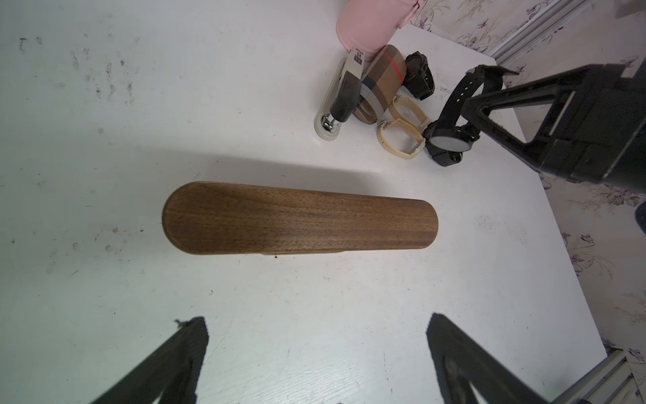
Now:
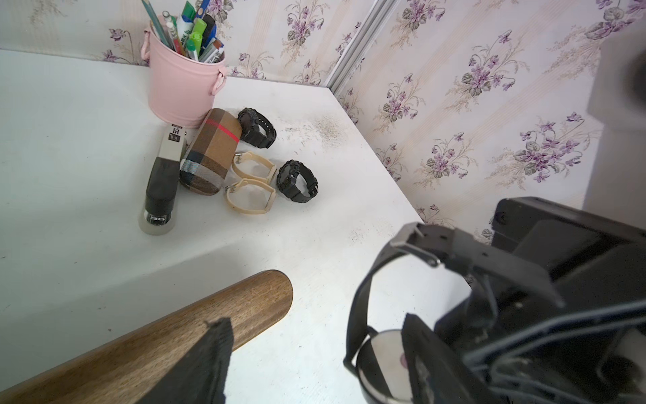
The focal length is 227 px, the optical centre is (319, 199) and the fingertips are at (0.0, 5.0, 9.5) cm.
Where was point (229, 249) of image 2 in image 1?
[371, 176]
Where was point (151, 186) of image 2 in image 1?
[342, 91]
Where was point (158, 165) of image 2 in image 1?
[348, 77]
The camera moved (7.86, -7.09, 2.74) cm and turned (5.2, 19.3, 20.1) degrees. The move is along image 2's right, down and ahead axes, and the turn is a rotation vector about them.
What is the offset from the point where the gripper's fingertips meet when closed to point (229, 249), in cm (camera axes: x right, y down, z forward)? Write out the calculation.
Match in image 1: (371, 176)
Lens distortion: small
With the camera's turn undone = (371, 176) rotated by (-5.2, -19.3, -20.1) degrees = (288, 194)
Shift in x = 288 - 229 = 59 px
Pixels from centre = 288 - 319 = -31 px
Depth = (focal length × move right - pixels from centre × move ahead) / shift = (227 × 7.86 - (-31) × 2.74) / 59 = (1784.22 - (-84.94)) / 59 = 1869.16 / 59 = 31.7 cm
Right of the camera ≈ -12.5 cm
Down from the camera ≈ 6.5 cm
Offset = (right, down, depth) - fingertips = (-12.5, 6.5, 31.7) - (0.0, 5.0, 9.5) = (-12.5, 1.5, 22.2) cm
Between the fingers? no
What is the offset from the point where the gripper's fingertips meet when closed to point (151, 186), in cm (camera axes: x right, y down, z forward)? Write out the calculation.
Match in image 1: (342, 91)
Lens distortion: small
With the camera's turn undone = (342, 91) rotated by (-5.2, -19.3, -20.1) degrees = (231, 123)
Shift in x = 231 - 151 = 80 px
Pixels from centre = 231 - 319 = -88 px
Depth = (focal length × move right - pixels from centre × move ahead) / shift = (227 × 7.86 - (-88) × 2.74) / 80 = (1784.22 - (-241.12)) / 80 = 2025.34 / 80 = 25.3 cm
Right of the camera = (x - centre x) × depth / focal length = (151 - 319) × 25.3 / 227 = -18.7 cm
Down from the camera = (y - centre y) × depth / focal length = (186 - 199) × 25.3 / 227 = -1.4 cm
Offset = (right, down, depth) - fingertips = (-18.7, -1.4, 25.3) - (0.0, 5.0, 9.5) = (-18.7, -6.4, 15.8) cm
Between the fingers? no
